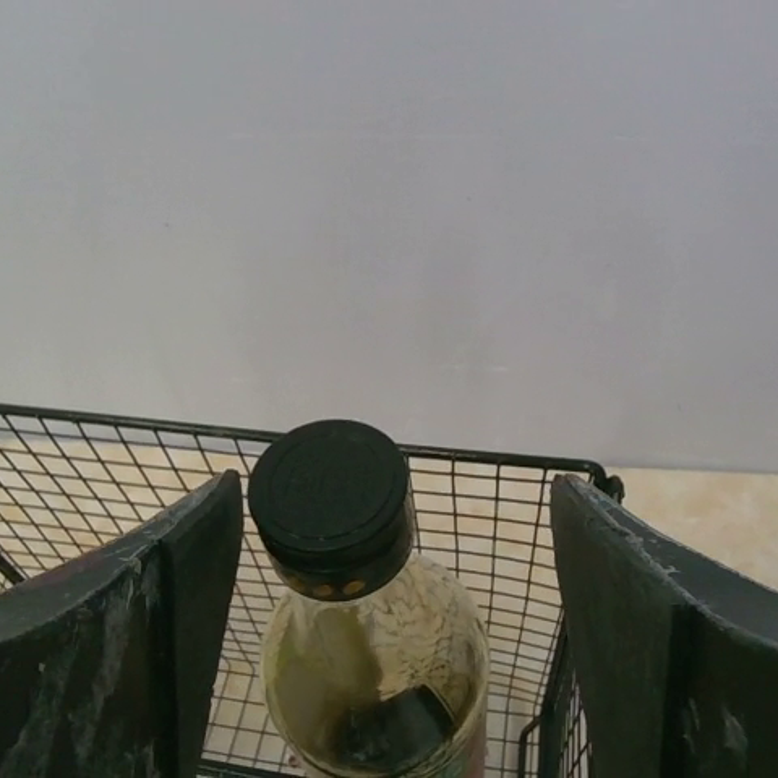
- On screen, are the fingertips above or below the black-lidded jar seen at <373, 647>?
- above
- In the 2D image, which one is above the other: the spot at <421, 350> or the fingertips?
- the spot at <421, 350>
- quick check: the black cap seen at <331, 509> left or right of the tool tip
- left
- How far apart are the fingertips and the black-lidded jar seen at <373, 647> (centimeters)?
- 4.1 cm
